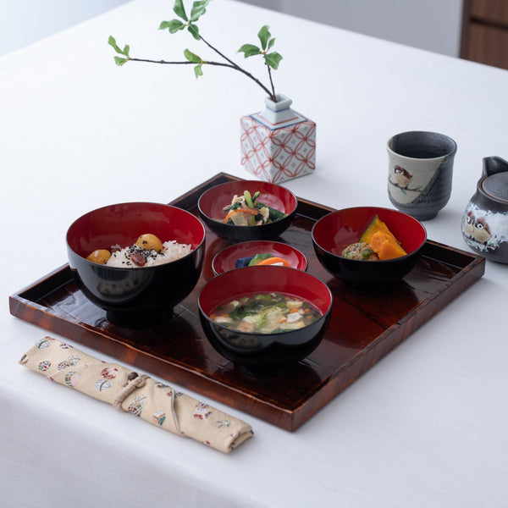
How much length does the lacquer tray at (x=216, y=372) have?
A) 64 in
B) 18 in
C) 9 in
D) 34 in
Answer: B)
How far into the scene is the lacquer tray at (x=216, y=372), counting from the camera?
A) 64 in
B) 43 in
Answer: B)
